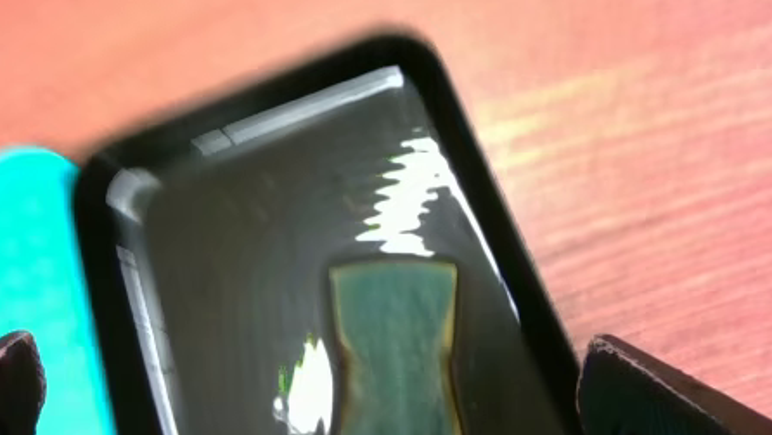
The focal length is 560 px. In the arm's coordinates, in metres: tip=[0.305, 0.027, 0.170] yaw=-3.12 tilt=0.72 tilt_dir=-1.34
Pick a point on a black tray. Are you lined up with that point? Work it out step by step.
Black tray: at (315, 175)
Going straight down, the gripper lands at: (376, 334)
Offset right in the image ≈ -0.030 m
Offset up in the image ≈ 0.079 m
Image right, in the arm's axes = (cos(yaw), sin(yaw)) = (cos(-3.12), sin(-3.12)) = (-1.000, -0.022)
Image up, in the arm's axes = (-sin(yaw), cos(yaw)) = (0.022, -1.000)
Move = offset right * image right + offset up * image up = -0.030 * (-1.000, -0.022) + 0.079 * (0.022, -1.000) = (0.032, -0.078) m
Target = tip + move = (0.305, 0.027) + (0.032, -0.078) = (0.337, -0.051) m
Length of the move = sqrt(0.032^2 + (-0.078)^2) = 0.084 m
Lined up (within 0.02 m)? 0.084 >= 0.02, so no
